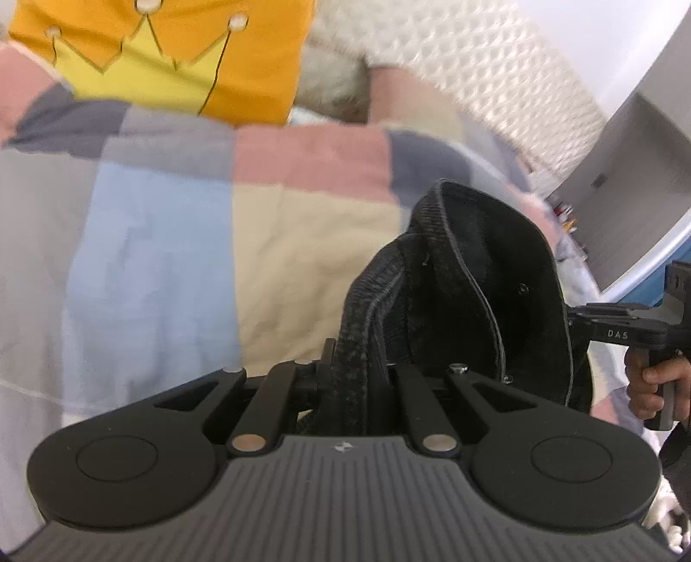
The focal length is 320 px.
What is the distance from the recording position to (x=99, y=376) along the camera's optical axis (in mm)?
181

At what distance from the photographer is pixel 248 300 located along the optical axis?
0.293 metres

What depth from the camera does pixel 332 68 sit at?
620mm

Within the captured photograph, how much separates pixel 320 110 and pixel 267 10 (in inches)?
12.21

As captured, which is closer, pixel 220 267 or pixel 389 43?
pixel 220 267

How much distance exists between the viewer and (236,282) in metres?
0.297

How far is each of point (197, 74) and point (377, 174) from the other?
1.072 feet

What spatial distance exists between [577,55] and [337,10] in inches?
33.61

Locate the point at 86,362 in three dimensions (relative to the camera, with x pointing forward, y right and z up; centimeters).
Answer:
(18.0, -19.7, -6.4)

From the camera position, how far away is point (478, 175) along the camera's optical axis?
0.571 metres

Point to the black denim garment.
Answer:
(475, 277)

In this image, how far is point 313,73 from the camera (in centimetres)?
61.7

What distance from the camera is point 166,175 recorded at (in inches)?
12.48

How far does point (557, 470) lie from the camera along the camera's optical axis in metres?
0.049

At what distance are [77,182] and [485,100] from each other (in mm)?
951

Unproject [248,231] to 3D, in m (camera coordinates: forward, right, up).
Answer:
(0.339, -0.108, 0.050)

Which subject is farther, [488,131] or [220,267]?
[488,131]
